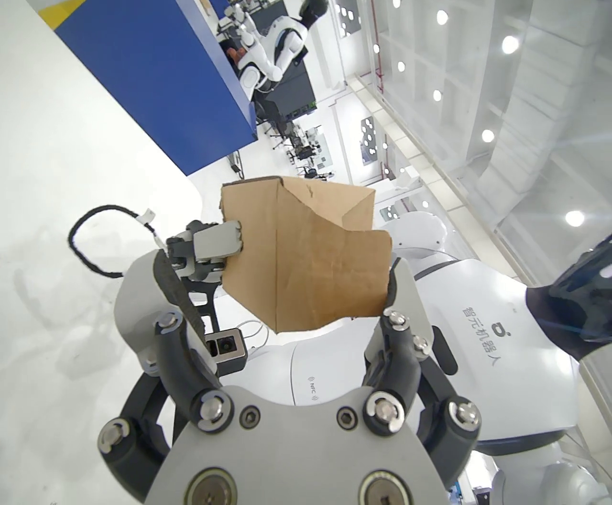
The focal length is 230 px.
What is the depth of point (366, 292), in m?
0.109
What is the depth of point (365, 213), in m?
0.146
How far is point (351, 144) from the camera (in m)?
6.567
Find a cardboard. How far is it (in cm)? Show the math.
Position in the image: (311, 265)
Edges: (305, 179), (309, 329)
Size in pixels = √((309 - 305)² + (329 - 179)²) = 150 px
True size ≈ 7.7 cm
Depth = focal length × true size / size in pixels = 230 × 7.7 / 150 = 11.8 cm
